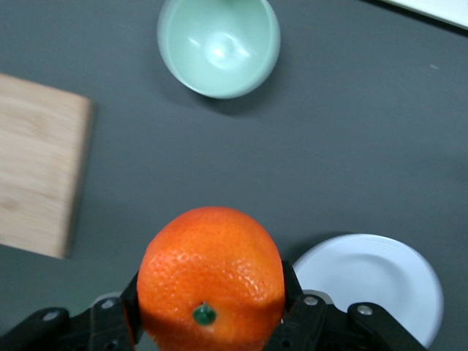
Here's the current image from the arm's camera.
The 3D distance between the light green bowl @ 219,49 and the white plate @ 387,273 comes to thirty-nine centimetres.
